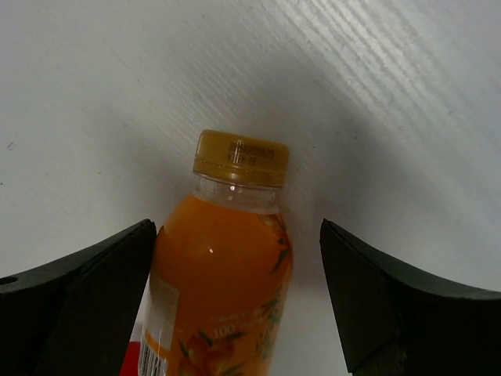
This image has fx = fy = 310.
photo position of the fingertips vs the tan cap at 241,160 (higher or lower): Lower.
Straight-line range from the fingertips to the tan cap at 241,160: 0.045 meters.
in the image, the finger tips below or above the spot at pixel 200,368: Above.
